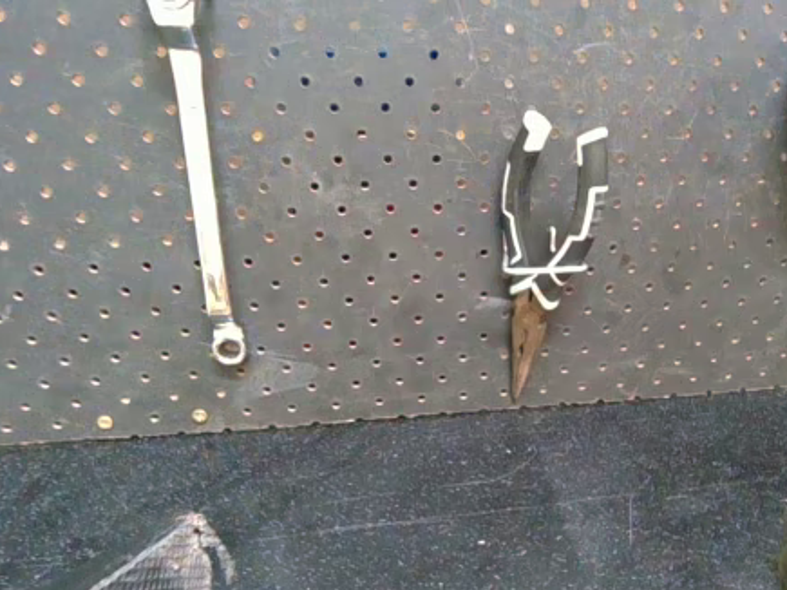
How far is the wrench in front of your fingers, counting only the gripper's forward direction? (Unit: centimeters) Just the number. 21.3
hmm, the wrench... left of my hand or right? left
